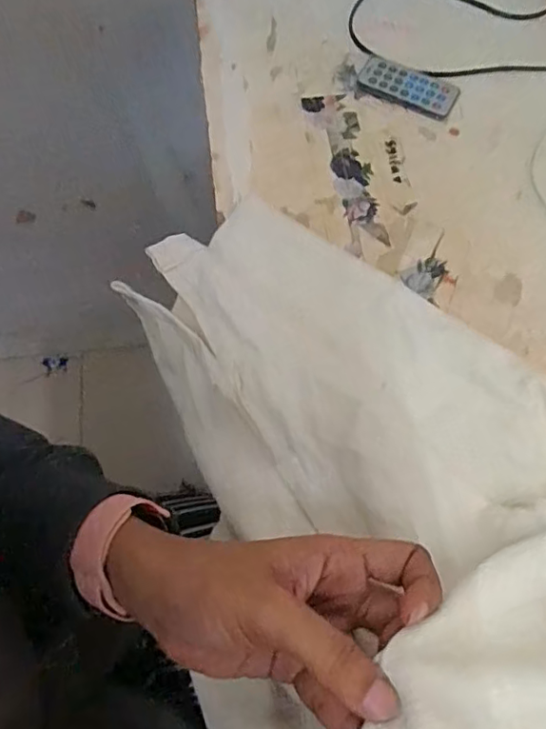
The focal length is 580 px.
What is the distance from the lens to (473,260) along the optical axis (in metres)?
0.440

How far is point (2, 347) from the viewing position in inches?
44.93

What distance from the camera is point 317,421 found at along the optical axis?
1.157 feet

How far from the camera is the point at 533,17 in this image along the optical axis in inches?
21.43

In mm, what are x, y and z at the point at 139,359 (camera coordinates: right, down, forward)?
(-281, -11, 1221)

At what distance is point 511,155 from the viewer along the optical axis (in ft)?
1.566

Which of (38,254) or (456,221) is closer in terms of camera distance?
(456,221)

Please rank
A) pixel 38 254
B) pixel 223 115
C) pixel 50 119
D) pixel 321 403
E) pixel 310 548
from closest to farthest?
pixel 310 548 < pixel 321 403 < pixel 223 115 < pixel 50 119 < pixel 38 254

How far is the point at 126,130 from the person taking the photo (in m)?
0.758

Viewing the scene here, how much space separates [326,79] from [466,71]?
12.5cm

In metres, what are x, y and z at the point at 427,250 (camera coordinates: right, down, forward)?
(0.117, -0.086, 0.441)

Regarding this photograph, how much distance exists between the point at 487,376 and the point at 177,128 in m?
0.559

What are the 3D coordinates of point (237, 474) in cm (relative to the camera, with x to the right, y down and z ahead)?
(-2.2, 6.8, 36.1)

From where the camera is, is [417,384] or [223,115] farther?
[223,115]

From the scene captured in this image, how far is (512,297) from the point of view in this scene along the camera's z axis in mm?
429

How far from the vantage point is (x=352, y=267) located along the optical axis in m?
0.428

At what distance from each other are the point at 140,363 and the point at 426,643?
1059 millimetres

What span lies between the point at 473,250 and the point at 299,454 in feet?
0.710

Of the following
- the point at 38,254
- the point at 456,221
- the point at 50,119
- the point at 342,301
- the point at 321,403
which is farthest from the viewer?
the point at 38,254

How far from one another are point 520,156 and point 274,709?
1.447 ft

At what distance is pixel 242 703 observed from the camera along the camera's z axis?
0.317 metres

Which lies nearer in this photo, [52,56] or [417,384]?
[417,384]

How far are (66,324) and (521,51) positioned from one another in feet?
2.918
